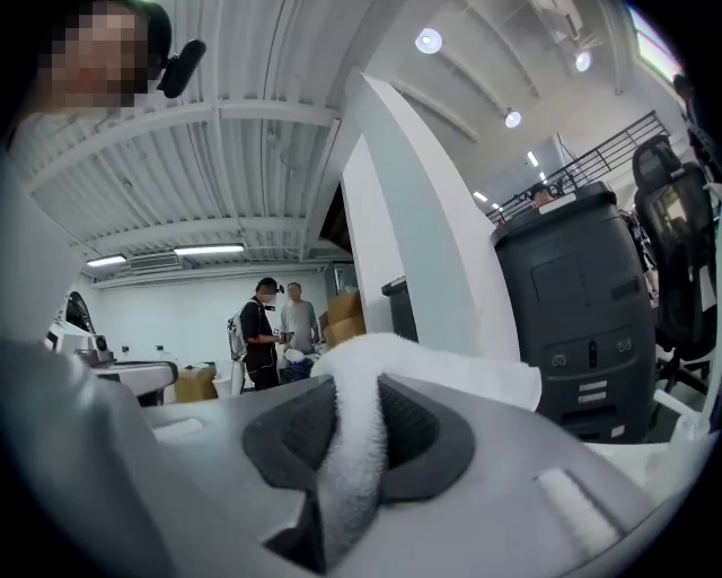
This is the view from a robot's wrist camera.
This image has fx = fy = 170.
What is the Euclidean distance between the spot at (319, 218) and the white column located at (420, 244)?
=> ~2.22 m
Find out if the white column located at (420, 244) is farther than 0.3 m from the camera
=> yep
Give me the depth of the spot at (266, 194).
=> ~1.98 m
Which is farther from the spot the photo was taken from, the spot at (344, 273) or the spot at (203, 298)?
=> the spot at (203, 298)
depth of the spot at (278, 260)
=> ~3.69 m
